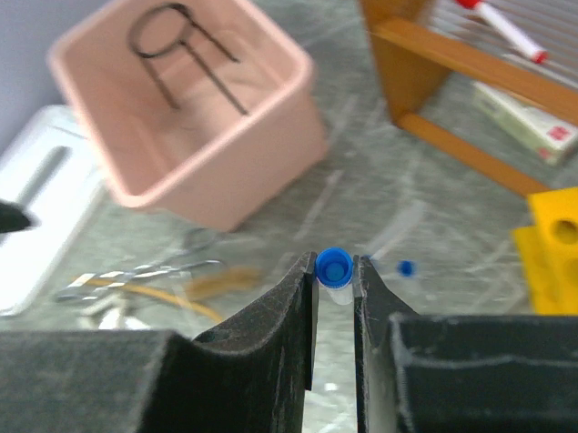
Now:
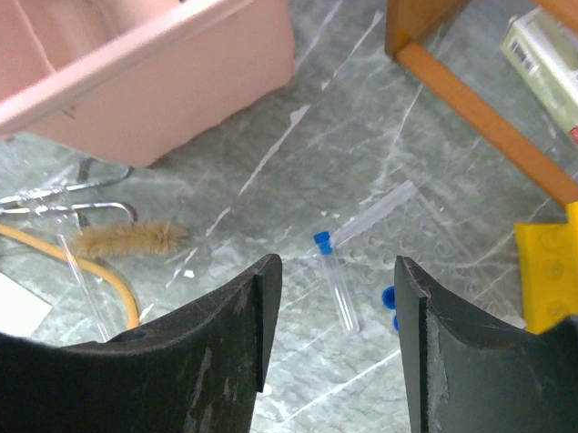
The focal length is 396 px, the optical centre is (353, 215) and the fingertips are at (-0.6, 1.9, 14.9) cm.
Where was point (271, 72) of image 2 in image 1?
[310, 151]
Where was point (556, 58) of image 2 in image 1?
[511, 102]
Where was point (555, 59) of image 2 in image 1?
[511, 103]
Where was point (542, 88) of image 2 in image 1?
[507, 125]
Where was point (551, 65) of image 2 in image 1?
[509, 107]
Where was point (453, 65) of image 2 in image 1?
[444, 123]
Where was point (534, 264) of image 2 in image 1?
[530, 257]
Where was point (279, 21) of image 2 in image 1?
[312, 116]
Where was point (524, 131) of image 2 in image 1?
[506, 160]
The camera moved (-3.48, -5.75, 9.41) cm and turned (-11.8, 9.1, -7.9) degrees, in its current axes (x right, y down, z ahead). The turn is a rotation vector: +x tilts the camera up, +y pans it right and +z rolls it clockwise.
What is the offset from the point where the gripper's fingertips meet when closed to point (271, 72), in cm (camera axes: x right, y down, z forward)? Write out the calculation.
In image 1: (310, 151)
Lens distortion: small
With the camera's turn undone = (310, 151) rotated by (11.8, -9.1, 7.9) degrees = (256, 49)
Disparity in y = 49 - 72 = -23 px
Pixels from centre = 49 - 215 = -166 px
Depth = (focal length * move down - pixels from centre * move ahead) / disparity = (396 * (-5.75) - (-166) * 9.41) / (-23) = (-2277 - (-1562.06)) / (-23) = -714.94 / (-23) = 31.1 cm
Right of the camera = (x - centre x) * depth / focal length = (271 - 353) * 31.1 / 396 = -6.4 cm
Down from the camera = (y - centre y) * depth / focal length = (72 - 215) * 31.1 / 396 = -11.2 cm
From the fingertips = (right, down, depth) - fingertips = (-6.4, -11.2, 31.1) - (-0.6, 1.9, 14.9) = (-5.8, -13.1, 16.2) cm
Would the fingertips close on that exact spot? no
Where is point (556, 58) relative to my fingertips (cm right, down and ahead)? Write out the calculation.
In image 1: (511, 102)
Lens distortion: small
With the camera's turn undone = (511, 102) rotated by (11.8, -9.1, 7.9) degrees = (471, 36)
Disparity in x = 471 - 556 = -85 px
Pixels from centre = 471 - 353 = 118 px
Depth = (focal length * move right - pixels from centre * move ahead) / disparity = (396 * (-3.48) - 118 * 9.41) / (-85) = (-1378.08 - 1110.38) / (-85) = -2488.46 / (-85) = 29.3 cm
Right of the camera ~ 15.2 cm
Down from the camera ~ -11.7 cm
From the fingertips = (right, down, depth) - fingertips = (15.2, -11.7, 29.3) - (-0.6, 1.9, 14.9) = (15.8, -13.6, 14.4) cm
Would the fingertips close on that exact spot? no
